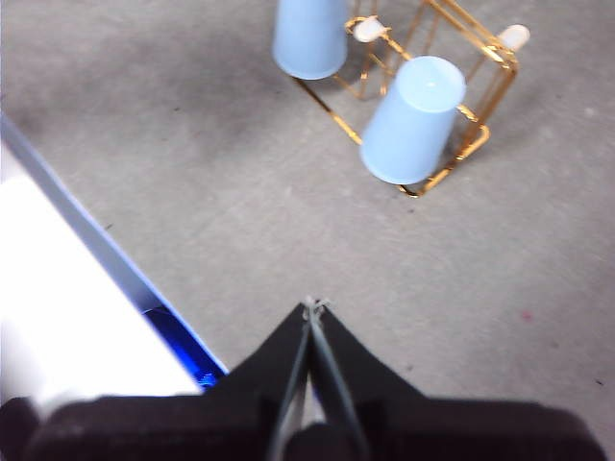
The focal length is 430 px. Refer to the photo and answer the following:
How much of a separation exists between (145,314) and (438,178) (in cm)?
34.7

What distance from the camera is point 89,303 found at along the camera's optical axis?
0.45 metres

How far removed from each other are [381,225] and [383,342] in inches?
4.90

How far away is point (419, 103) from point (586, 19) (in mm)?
389

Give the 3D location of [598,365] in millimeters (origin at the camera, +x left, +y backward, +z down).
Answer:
(-281, -432, 136)

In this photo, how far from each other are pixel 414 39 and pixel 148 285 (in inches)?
17.09

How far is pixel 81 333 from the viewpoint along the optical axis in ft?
1.43

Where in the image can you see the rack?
(480, 125)

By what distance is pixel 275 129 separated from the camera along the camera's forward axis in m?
0.51

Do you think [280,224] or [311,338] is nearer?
[311,338]

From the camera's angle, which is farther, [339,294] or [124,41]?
[124,41]

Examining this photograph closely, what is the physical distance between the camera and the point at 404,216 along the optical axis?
1.567 ft

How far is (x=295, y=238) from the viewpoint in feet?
1.53

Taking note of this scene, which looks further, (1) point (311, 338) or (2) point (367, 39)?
(2) point (367, 39)

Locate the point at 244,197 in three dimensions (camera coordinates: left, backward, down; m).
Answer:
(0.078, -0.480, -0.035)

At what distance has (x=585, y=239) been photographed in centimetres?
47.3

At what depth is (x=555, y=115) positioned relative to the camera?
520mm

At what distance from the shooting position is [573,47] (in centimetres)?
55.2
